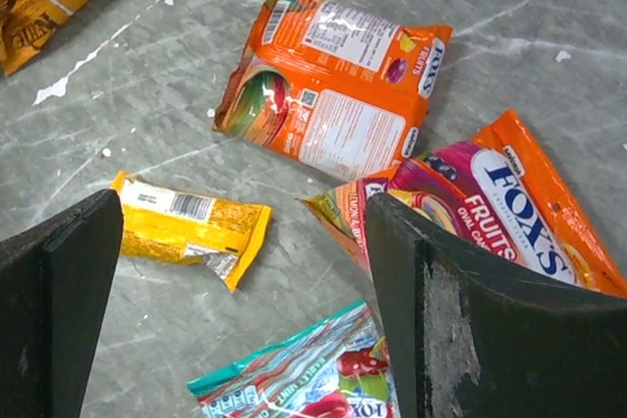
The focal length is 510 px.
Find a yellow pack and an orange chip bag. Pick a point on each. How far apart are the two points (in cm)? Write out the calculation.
Yellow pack: at (172, 227), depth ≈ 37.8 cm
Orange chip bag: at (333, 83), depth ≈ 36.5 cm
Gap in the image plane ≈ 15.6 cm
Depth gap = 37.8 - 36.5 = 1.3 cm
Straight-line distance = √(gap in the image plane² + depth gap²) = √(15.6² + 1.3²) = 15.7 cm
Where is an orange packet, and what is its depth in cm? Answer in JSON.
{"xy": [492, 188], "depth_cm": 33.0}
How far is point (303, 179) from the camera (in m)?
0.389
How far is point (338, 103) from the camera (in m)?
0.364
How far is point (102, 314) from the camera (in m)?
0.130
